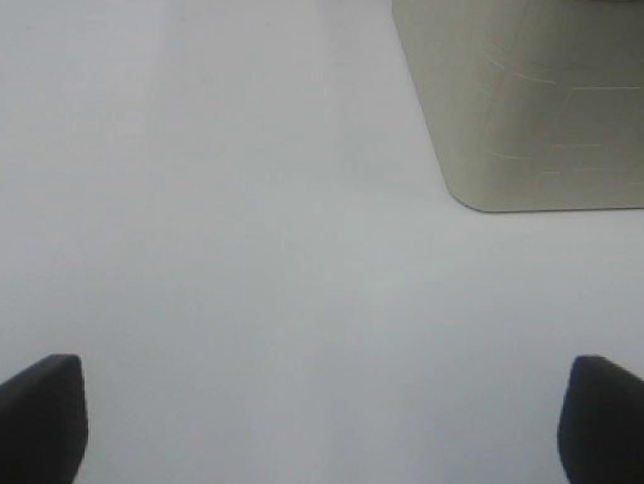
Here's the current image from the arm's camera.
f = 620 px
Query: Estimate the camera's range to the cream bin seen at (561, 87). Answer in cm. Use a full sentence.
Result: The cream bin seen at (561, 87) is at a depth of 37.1 cm.
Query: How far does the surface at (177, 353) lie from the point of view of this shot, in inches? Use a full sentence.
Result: In this image, the depth of the surface at (177, 353) is roughly 14.5 in.
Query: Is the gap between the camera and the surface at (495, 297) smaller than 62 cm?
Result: yes
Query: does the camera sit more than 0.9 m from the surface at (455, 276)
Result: no
